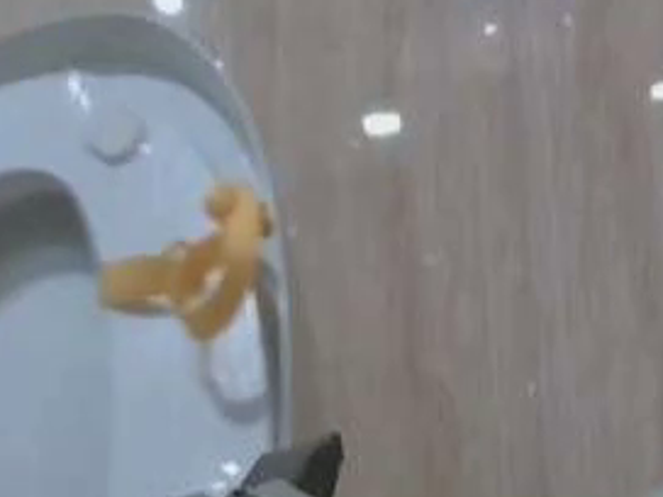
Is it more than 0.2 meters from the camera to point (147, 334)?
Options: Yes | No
Yes
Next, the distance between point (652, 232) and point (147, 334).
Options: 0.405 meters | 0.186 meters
0.405 meters
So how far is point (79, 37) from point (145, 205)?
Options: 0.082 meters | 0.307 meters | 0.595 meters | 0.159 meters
0.159 meters
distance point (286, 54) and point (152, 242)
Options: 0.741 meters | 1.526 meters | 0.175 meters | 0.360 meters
0.360 meters
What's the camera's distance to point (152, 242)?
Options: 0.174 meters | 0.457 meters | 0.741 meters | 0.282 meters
0.457 meters
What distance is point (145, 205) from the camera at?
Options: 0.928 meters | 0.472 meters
0.472 meters
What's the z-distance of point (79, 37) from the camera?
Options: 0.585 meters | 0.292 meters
0.585 meters
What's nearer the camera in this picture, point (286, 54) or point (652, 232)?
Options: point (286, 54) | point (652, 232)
point (652, 232)
